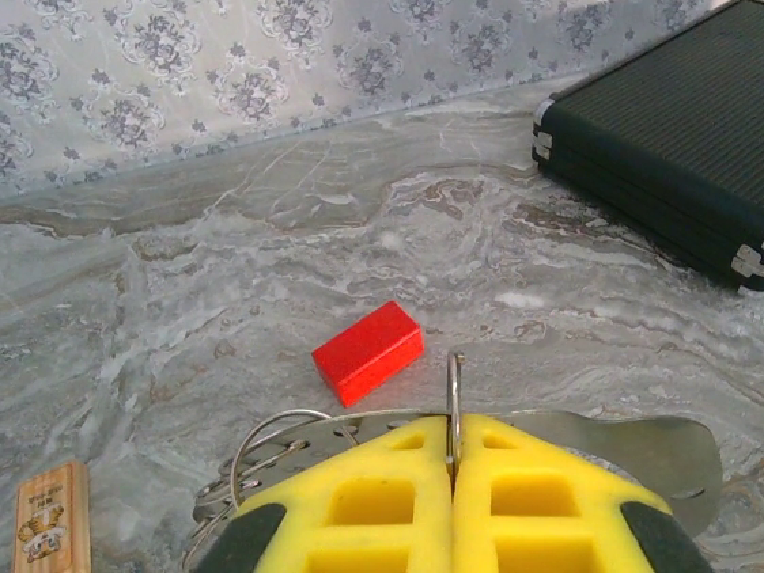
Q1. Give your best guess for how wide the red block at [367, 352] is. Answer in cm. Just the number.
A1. 3.9

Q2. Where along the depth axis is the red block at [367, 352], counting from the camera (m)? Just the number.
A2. 0.310

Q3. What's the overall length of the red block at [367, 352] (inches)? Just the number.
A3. 2.5

